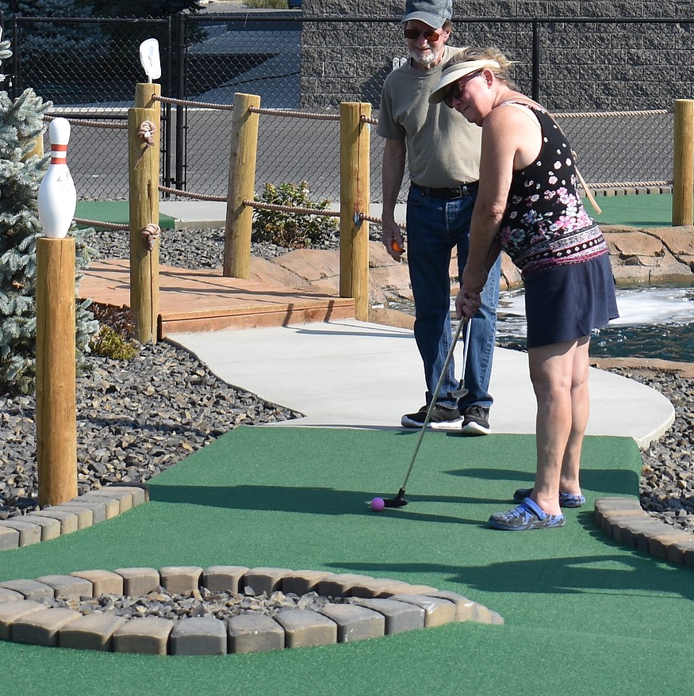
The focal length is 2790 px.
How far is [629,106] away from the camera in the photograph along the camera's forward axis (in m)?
39.7

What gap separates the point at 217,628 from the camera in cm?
740

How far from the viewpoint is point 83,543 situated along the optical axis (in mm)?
9502

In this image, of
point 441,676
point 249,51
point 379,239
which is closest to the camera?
point 441,676

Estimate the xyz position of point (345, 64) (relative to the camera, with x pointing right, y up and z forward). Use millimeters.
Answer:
(-23, 4081, 40245)

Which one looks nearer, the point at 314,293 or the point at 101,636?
the point at 101,636

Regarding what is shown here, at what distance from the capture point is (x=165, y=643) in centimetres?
733

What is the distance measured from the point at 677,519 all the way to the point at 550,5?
100.0 feet

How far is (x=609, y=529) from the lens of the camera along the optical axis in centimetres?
970

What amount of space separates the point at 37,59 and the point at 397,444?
35260 millimetres

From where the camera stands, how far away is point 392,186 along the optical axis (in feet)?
40.4

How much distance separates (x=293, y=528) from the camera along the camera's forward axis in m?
9.83

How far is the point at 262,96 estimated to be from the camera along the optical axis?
4623 cm

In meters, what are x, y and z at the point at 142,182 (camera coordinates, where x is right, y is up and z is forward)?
(-1.19, 0.96, 16.19)

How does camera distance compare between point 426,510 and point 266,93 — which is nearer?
point 426,510

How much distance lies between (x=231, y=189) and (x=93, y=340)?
11.6 ft

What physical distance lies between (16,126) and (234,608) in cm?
581

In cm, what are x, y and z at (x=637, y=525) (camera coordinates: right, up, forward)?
(99, -61, 953)

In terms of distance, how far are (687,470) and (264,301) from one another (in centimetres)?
648

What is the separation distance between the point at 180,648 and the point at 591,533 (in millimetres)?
2761

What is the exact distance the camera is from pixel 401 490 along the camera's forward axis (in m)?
10.2

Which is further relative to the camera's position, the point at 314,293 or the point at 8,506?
the point at 314,293

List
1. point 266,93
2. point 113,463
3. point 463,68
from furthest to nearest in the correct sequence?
point 266,93 > point 113,463 > point 463,68
